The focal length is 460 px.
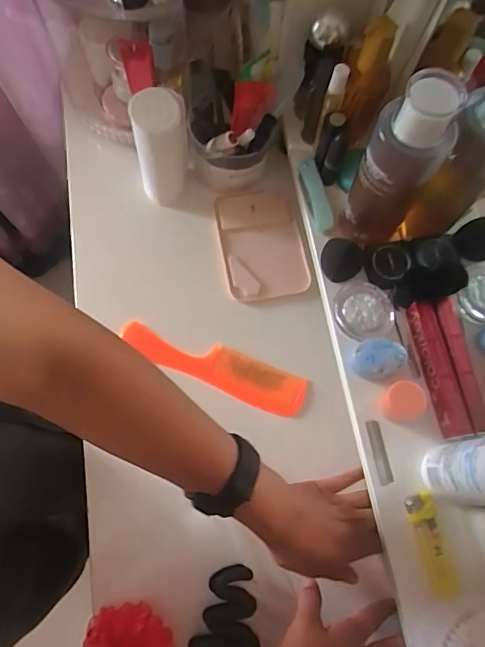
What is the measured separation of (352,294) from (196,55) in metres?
0.34

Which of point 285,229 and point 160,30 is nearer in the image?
point 160,30

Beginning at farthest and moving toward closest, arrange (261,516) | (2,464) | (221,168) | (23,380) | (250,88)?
(221,168) → (250,88) → (2,464) → (261,516) → (23,380)

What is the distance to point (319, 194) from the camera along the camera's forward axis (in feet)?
1.68

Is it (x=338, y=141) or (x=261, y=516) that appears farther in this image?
(x=338, y=141)

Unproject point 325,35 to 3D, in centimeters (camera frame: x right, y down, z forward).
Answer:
(8.1, -28.1, 44.9)

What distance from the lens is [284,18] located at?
47.8cm

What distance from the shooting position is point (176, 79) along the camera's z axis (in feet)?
1.68

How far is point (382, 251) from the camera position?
1.600ft

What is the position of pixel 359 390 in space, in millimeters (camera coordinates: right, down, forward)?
(115, 66, 453)

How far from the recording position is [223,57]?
2.063 ft

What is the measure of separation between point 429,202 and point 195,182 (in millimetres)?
285

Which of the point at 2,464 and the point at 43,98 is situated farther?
the point at 43,98

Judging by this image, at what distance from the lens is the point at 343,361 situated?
1.532ft

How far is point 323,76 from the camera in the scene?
47.3cm

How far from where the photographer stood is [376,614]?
0.41m

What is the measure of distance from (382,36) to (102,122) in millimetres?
347

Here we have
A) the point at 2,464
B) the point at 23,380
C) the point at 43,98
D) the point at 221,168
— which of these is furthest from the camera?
the point at 43,98

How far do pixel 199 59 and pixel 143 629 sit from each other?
1.991 ft

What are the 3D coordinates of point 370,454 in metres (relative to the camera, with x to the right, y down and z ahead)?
(0.124, 0.126, 0.444)

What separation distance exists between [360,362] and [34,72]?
720mm

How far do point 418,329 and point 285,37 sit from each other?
13.47 inches

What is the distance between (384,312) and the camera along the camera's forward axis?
0.47m
